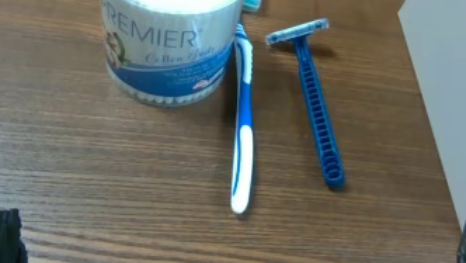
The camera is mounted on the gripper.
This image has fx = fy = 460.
> What's the remaining forward stroke to the round jar at [169, 9]?
(A) 7.1 centimeters (B) 4.0 centimeters (C) 12.6 centimeters (D) 22.4 centimeters
C
> What is the remaining forward travel for the fingers to reach the razor at [316, 106]?
(A) 11.3 centimeters (B) 23.9 centimeters (C) 34.7 centimeters (D) 16.5 centimeters
D
> In the photo, does the razor at [316, 106] appear to the left of the hand?
(A) No (B) Yes
A
> How far in front of the tool tip does the toothbrush at [243, 135] sit along the gripper's axis, ignoring sideways offset?
(A) 13.4 centimeters (B) 21.1 centimeters (C) 8.5 centimeters
A
> how much to nudge the hand left or right for the round jar at [169, 9]
(A) left 3.4 centimeters (B) right 3.4 centimeters
A
> Along the gripper frame's vertical axis, how far is the round jar at [169, 9] from where the gripper points?
up 0.7 centimeters
